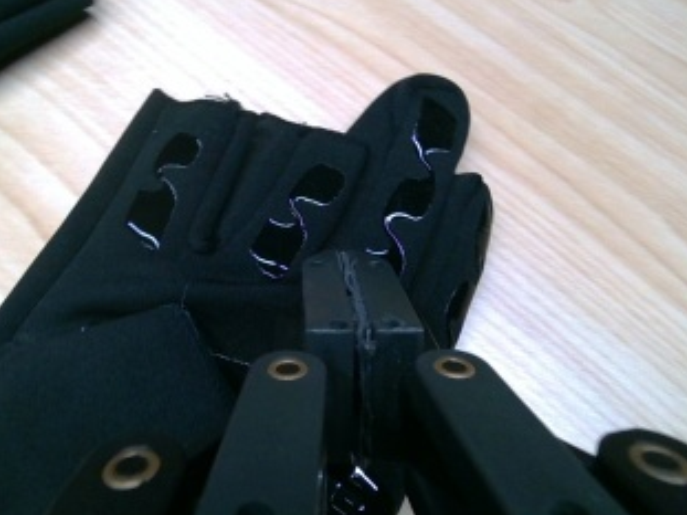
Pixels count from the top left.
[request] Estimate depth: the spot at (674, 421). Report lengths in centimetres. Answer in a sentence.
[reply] The camera is 12.5 cm from the spot at (674, 421).
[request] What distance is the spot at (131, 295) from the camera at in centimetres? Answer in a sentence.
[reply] I'd estimate 9.5 cm.
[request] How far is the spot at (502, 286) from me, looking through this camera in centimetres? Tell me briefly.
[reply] Close to 13.2 cm.
